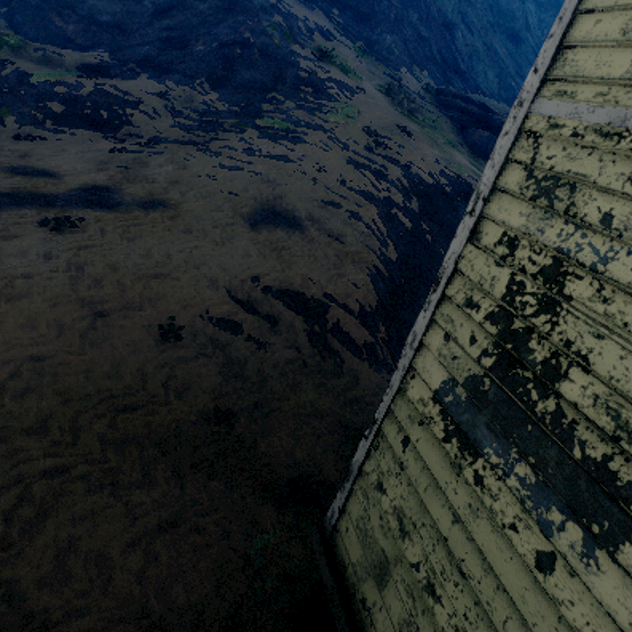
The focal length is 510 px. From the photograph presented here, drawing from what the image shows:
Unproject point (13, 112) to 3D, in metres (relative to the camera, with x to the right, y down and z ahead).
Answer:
(-9.45, -6.45, 16.79)

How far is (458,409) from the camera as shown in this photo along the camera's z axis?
3.44 metres

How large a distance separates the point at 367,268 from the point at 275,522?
7.49m

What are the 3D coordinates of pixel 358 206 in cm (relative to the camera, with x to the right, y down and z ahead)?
(128, -321, 1473)

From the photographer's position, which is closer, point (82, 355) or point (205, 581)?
point (205, 581)

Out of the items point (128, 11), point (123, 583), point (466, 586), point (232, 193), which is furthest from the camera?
point (128, 11)

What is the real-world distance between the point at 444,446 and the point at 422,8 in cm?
3957

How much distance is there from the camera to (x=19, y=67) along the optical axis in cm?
1907

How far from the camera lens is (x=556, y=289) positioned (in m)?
2.87

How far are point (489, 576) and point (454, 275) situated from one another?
2.02 metres

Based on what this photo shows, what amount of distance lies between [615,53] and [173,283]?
26.4 feet

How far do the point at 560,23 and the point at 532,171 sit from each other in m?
1.02

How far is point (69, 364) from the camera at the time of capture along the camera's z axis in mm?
7314

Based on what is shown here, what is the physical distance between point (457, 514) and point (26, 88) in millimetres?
20307

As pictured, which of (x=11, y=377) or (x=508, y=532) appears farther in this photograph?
(x=11, y=377)

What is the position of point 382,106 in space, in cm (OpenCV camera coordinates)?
(300, -931, 2210)

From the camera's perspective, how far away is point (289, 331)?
391 inches

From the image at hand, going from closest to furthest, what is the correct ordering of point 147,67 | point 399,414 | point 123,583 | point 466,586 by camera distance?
1. point 466,586
2. point 399,414
3. point 123,583
4. point 147,67

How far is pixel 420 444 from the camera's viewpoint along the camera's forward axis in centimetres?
376

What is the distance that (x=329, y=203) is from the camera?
46.6ft

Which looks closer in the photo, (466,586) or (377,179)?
(466,586)

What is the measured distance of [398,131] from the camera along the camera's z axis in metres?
20.1

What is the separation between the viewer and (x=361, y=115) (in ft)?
65.6
